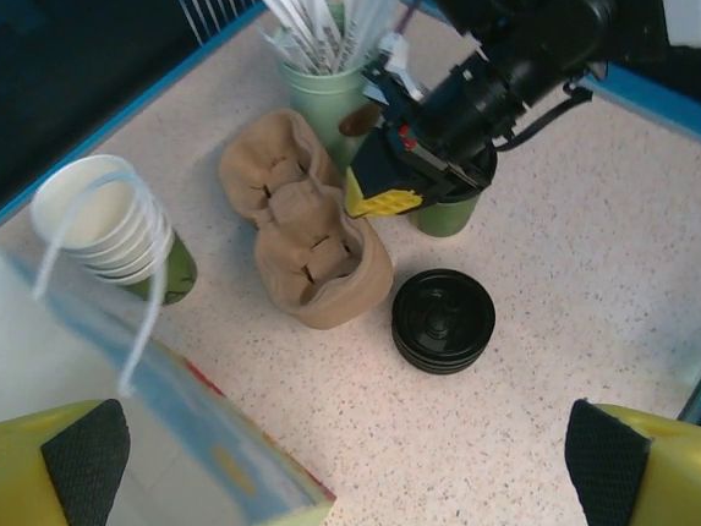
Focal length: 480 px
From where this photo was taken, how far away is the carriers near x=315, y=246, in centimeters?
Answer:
46cm.
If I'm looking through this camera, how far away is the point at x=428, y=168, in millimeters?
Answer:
335mm.
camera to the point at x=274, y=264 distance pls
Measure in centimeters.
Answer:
43cm.
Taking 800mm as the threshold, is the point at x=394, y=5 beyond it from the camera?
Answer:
No.
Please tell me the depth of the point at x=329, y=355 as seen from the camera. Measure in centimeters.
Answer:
48cm.
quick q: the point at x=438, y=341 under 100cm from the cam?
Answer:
Yes.
